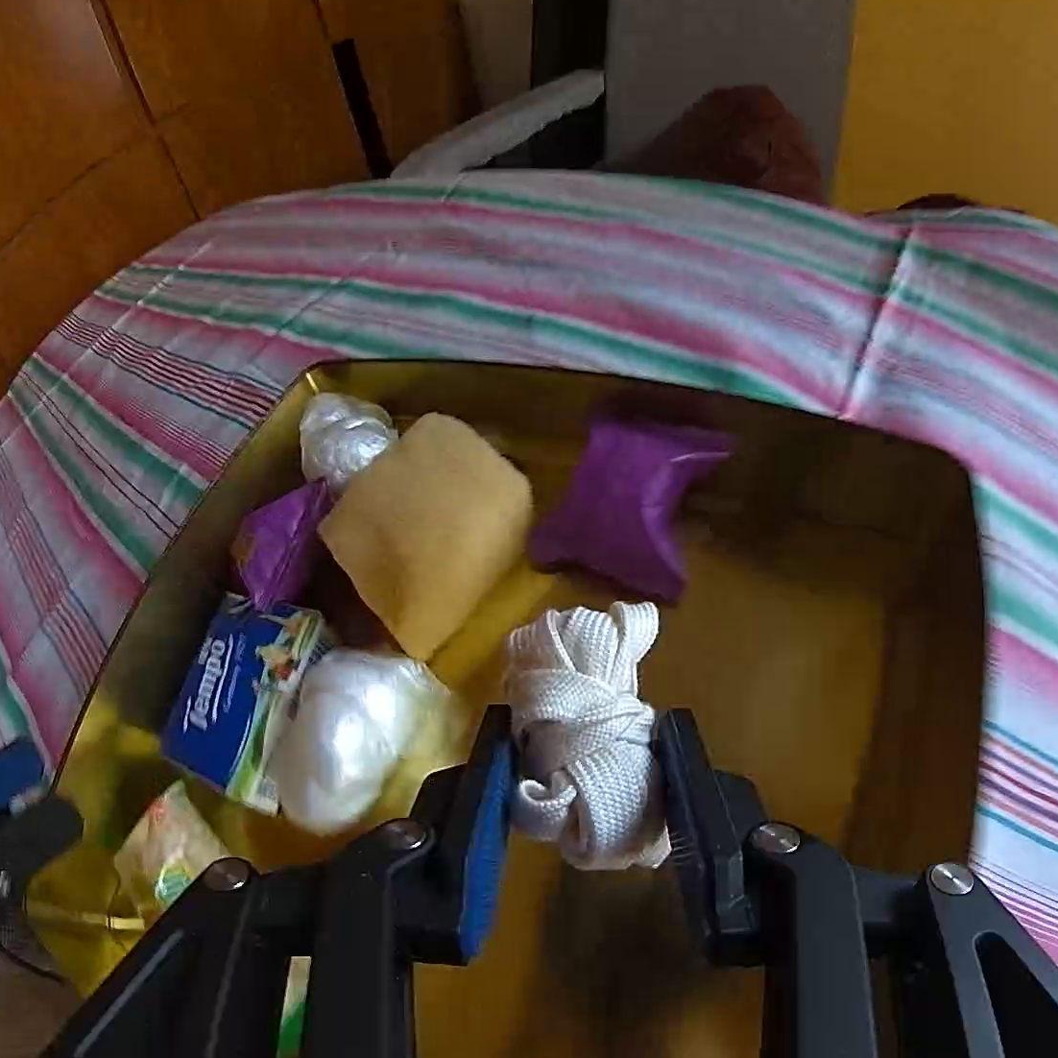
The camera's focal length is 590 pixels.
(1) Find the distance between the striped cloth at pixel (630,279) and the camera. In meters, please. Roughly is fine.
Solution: 0.31 meters
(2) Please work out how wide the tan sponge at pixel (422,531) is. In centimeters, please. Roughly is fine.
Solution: 7 centimeters
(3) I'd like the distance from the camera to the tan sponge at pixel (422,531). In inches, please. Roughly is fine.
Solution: 7 inches
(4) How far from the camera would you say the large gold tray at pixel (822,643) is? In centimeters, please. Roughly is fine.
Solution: 19 centimeters
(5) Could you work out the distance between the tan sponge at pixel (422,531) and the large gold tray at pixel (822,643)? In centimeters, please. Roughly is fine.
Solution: 14 centimeters
